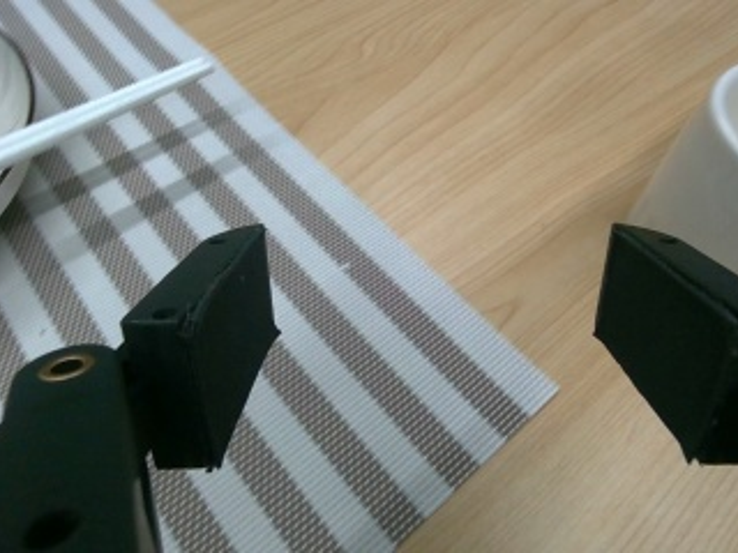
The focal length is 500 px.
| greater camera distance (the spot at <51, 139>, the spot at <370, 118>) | The spot at <370, 118> |
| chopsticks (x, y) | <65, 120> |
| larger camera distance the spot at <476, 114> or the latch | Not visible |
